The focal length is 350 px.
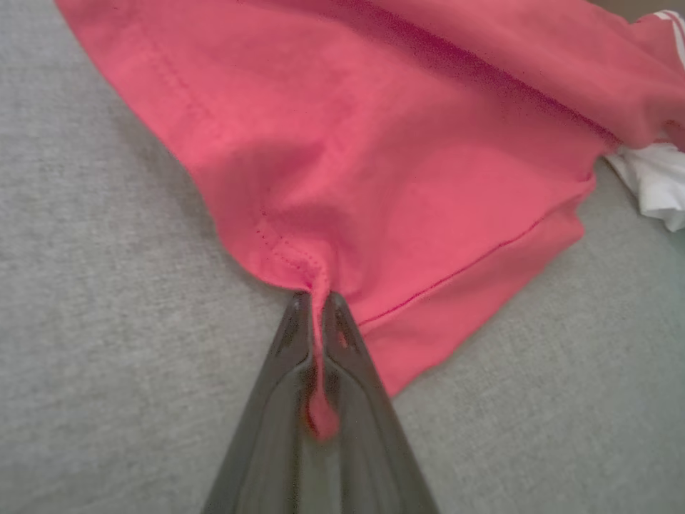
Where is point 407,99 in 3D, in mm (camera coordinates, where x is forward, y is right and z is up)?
(112, 20, 49)

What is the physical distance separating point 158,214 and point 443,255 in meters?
0.089

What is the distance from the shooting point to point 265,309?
3.78 inches

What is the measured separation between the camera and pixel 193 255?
9.4cm

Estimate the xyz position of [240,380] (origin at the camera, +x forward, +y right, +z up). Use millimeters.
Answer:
(86, -26, -31)

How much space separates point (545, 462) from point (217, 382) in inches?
4.38

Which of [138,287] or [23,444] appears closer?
[23,444]

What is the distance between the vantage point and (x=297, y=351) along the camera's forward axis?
0.078 metres

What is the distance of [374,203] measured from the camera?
109 millimetres

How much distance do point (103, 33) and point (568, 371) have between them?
0.622 ft

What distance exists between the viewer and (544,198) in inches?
5.50

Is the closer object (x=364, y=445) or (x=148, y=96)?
(x=364, y=445)

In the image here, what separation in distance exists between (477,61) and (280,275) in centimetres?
10.8

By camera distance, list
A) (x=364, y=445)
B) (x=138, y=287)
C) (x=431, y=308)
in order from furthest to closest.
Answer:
(x=431, y=308)
(x=138, y=287)
(x=364, y=445)

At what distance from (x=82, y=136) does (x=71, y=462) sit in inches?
3.44

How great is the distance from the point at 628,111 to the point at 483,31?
0.082m

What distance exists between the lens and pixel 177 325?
8.5cm

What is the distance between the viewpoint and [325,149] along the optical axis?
0.104 meters

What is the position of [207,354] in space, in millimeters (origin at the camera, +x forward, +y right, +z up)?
(85, -34, -25)

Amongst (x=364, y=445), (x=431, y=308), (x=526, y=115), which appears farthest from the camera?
(x=526, y=115)

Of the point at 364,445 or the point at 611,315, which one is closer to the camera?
the point at 364,445

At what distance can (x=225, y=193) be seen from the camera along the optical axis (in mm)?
92

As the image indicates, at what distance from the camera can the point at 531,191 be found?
0.457 feet
